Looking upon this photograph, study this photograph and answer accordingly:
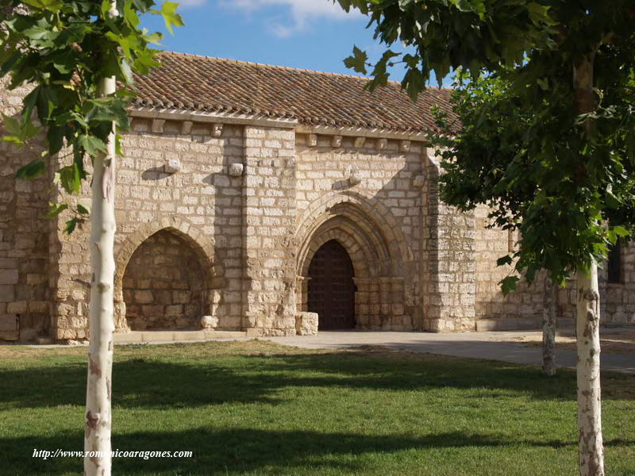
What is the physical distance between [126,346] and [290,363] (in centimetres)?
408

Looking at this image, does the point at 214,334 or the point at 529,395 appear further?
the point at 214,334

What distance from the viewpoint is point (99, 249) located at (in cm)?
321

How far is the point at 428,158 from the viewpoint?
18.5m

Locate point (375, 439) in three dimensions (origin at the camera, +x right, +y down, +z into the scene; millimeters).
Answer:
(486, 1699, 6500)

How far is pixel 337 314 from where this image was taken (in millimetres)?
18969

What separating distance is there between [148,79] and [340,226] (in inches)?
218

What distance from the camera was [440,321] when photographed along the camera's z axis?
59.5 feet

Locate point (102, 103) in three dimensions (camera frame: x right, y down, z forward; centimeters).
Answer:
(-82, -52, 295)

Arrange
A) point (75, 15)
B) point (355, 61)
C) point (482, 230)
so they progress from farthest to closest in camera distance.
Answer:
1. point (482, 230)
2. point (355, 61)
3. point (75, 15)

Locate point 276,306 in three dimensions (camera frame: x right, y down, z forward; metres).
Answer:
(-0.88, 1.48, 16.58)

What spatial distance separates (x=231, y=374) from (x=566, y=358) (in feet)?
18.2

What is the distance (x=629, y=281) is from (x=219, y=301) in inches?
506

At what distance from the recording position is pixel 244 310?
642 inches

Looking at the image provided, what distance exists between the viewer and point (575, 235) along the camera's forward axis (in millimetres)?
4531

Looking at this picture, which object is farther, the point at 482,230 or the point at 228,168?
the point at 482,230

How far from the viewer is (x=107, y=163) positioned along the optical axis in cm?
323

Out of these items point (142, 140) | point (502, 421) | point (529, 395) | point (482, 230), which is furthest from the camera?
point (482, 230)

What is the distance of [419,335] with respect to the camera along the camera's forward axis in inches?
683

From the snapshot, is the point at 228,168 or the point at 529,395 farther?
the point at 228,168

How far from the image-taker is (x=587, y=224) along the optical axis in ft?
14.8

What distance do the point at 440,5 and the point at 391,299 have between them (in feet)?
50.0

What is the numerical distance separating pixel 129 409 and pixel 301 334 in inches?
371
